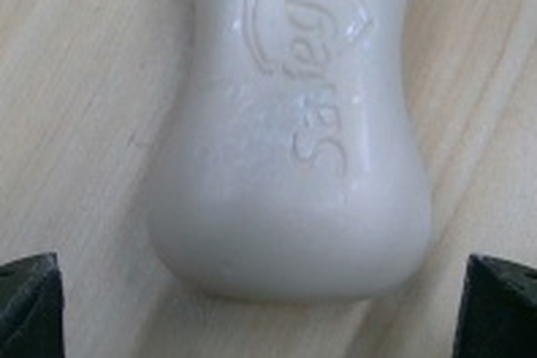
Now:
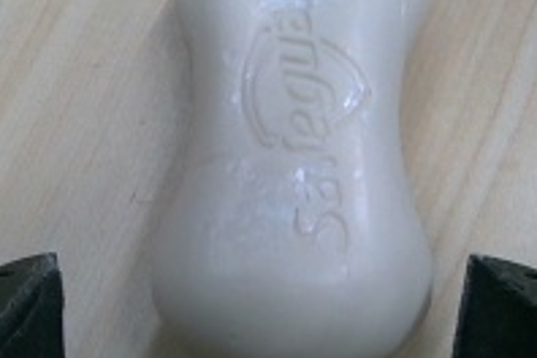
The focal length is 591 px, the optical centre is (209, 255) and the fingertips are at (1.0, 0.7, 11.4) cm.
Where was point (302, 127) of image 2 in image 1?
[303, 55]
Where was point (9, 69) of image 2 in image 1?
[9, 11]
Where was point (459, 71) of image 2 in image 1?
[463, 19]
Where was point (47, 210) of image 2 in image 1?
[44, 151]
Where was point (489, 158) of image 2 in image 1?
[491, 105]
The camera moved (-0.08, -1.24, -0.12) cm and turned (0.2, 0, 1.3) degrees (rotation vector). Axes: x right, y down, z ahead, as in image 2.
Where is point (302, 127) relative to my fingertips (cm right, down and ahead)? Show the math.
Same point in image 1: (303, 55)
Lens distortion: small
Corrected for the turn = (303, 55) rotated by (-0.2, 0, -1.3) degrees = (298, 55)
Disparity in y = 55 − 127 = -72 px
Pixels from centre = 55 − 255 = -200 px
Depth = (focal length × move down − pixels from centre × move ahead) / disparity = (591 × (-1.24) − (-200) × (-0.12)) / (-72) = (-732.84 − 24) / (-72) = -756.84 / (-72) = 10.5 cm
Right of the camera = (x − centre x) × depth / focal length = (302 − 209) × 10.5 / 591 = 1.7 cm
Down from the camera = (y − centre y) × depth / focal length = (127 − 255) × 10.5 / 591 = -2.3 cm
Offset = (right, down, depth) − fingertips = (1.7, -2.3, 10.5) − (1.0, 0.7, 11.4) = (0.7, -3.0, -0.9) cm
Between the fingers? no
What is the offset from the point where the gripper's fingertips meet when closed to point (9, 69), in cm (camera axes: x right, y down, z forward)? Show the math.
Same point in image 1: (9, 11)
Lens distortion: small
Corrected for the turn = (9, 11) rotated by (-0.2, 0, -1.3) degrees = (4, 18)
Disparity in y = 18 − 69 = -51 px
Pixels from centre = 18 − 255 = -237 px
Depth = (focal length × move down − pixels from centre × move ahead) / disparity = (591 × (-1.24) − (-237) × (-0.12)) / (-51) = (-732.84 − 28.44) / (-51) = -761.28 / (-51) = 14.9 cm
Right of the camera = (x − centre x) × depth / focal length = (9 − 209) × 14.9 / 591 = -5.0 cm
Down from the camera = (y − centre y) × depth / focal length = (69 − 255) × 14.9 / 591 = -4.7 cm
Offset = (right, down, depth) − fingertips = (-5.0, -4.7, 14.9) − (1.0, 0.7, 11.4) = (-6.0, -5.4, 3.5) cm
Between the fingers? no
